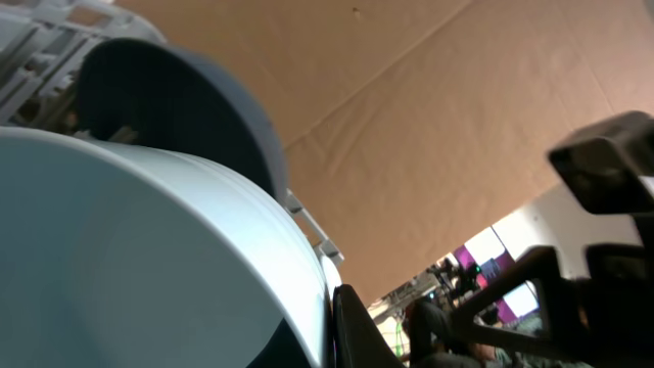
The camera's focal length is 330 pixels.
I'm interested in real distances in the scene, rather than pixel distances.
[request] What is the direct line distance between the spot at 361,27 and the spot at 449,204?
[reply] 15.9 in.
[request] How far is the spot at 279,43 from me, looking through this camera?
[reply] 24.9 in.
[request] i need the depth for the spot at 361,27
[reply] 24.4 in.
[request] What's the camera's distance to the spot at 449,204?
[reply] 28.2 in.
